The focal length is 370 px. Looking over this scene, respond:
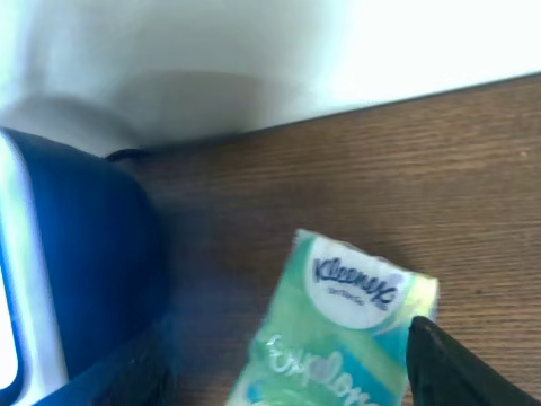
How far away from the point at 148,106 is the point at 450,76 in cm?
13.9

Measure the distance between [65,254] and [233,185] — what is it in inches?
3.20

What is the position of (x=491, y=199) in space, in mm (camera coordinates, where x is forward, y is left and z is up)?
(134, -84, 1)

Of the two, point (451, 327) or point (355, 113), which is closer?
point (451, 327)

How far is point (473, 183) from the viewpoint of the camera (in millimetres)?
138

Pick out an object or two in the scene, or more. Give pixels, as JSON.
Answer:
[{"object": "Kleenex tissue pack", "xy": [342, 327]}]

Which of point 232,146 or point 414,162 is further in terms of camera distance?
point 232,146

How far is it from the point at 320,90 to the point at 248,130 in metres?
0.04

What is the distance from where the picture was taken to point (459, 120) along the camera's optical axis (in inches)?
5.76

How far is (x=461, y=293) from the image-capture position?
0.13 m

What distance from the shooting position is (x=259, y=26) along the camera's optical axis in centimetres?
13.4

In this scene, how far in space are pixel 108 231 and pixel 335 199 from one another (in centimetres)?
9.4

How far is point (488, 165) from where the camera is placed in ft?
0.45

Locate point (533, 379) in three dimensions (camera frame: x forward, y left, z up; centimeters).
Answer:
(11.5, -8.7, -5.8)

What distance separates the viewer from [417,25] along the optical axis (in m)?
0.13

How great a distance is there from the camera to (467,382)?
0.06 m

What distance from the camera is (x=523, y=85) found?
14.0 centimetres

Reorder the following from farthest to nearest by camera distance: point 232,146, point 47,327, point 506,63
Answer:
point 232,146 → point 506,63 → point 47,327
